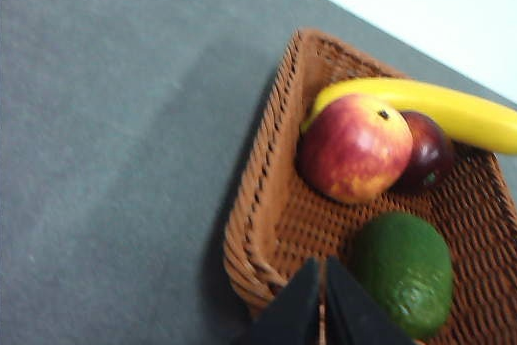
Checking alignment with the avocado: does the arm go left or right? right
Checking alignment with the apple: does the arm go left or right? right
Checking alignment with the basket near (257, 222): does the arm go left or right? left
which way in the cam pic up or down so the jaws face the avocado down
What forward advance puts the fingertips level with the avocado in centimeters? A rough figure will do. 9
